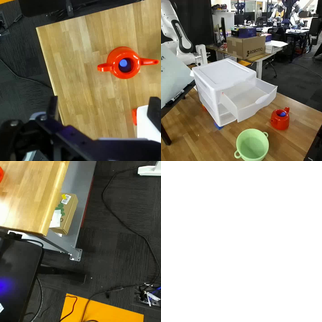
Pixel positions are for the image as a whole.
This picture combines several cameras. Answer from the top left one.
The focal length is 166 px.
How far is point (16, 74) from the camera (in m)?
1.466
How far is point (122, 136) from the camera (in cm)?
72.9
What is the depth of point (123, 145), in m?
0.092
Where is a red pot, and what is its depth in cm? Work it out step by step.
Position in the image: (115, 62)
Edge pixels: (122, 78), (133, 50)
Size in the image = sqrt((133 - 122)**2 + (78 - 50)**2) = 30 px
Real size ~ 9.9 cm
Distance from the camera = focal length * real size / size in the image = 166 * 9.9 / 30 = 54.8 cm
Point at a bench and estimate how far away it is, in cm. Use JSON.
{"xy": [73, 67], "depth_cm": 64.3}
